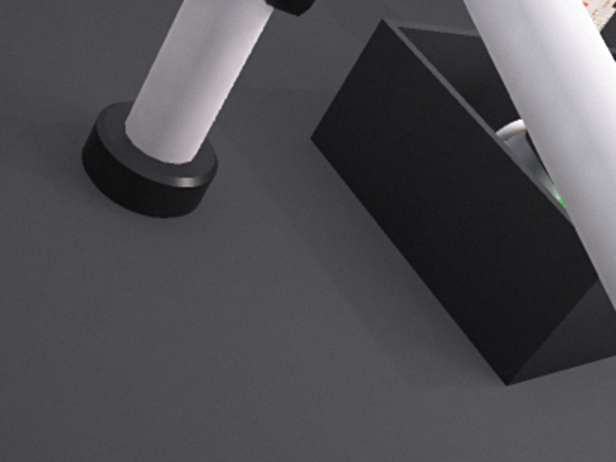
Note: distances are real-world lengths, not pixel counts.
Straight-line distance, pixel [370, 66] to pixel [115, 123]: 21.8 cm.
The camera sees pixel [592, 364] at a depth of 79.2 cm.
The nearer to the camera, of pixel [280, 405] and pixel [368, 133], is pixel [280, 405].
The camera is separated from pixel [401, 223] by 77.7 cm.
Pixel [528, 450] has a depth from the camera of 67.6 cm.
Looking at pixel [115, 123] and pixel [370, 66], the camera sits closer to pixel [115, 123].
